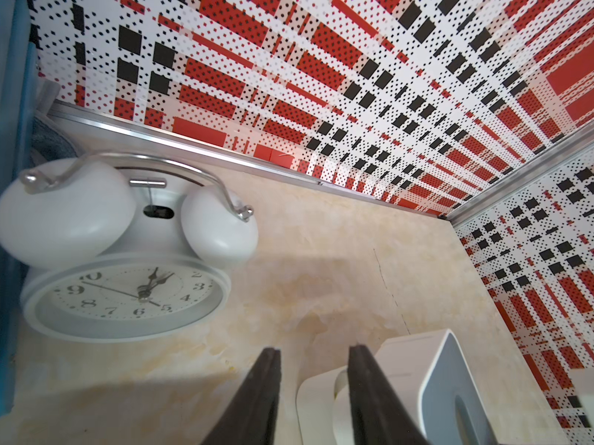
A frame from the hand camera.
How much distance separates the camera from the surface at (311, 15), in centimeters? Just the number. 27.2
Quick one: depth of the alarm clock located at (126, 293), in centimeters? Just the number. 15.3
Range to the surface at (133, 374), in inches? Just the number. 7.6
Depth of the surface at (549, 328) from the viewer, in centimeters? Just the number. 52.0
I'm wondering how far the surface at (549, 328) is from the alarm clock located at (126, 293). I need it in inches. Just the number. 30.5
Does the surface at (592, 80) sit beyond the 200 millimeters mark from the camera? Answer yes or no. Yes.
